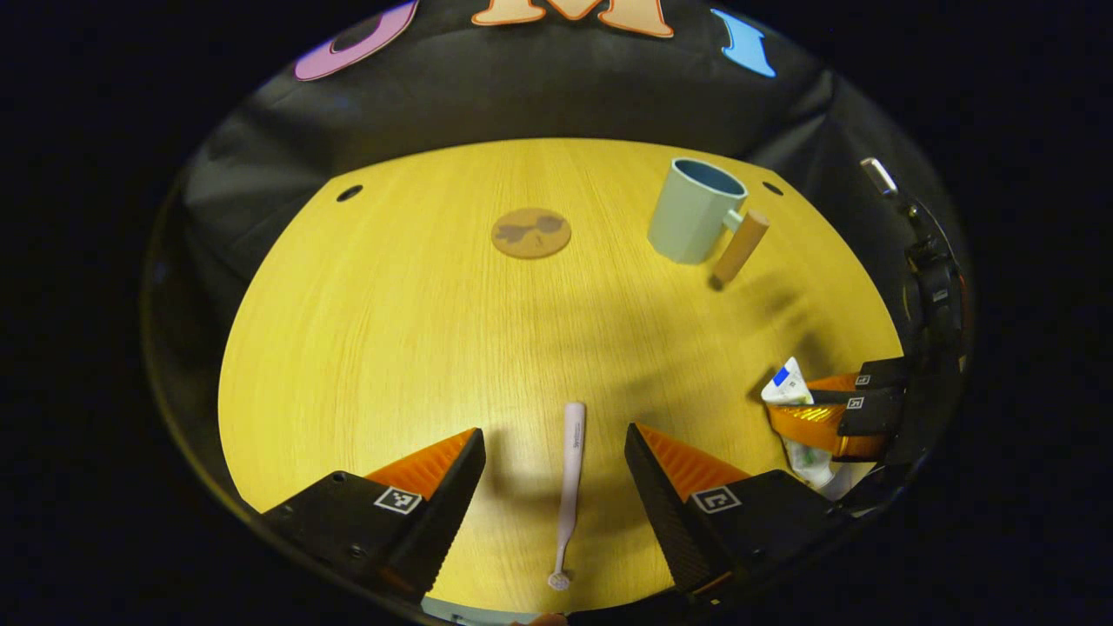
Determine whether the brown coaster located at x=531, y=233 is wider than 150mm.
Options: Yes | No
No
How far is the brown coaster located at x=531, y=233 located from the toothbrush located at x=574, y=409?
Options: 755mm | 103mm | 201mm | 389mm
201mm
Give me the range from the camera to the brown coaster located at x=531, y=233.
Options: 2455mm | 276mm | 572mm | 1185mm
276mm
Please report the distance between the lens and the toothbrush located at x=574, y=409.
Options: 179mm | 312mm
179mm
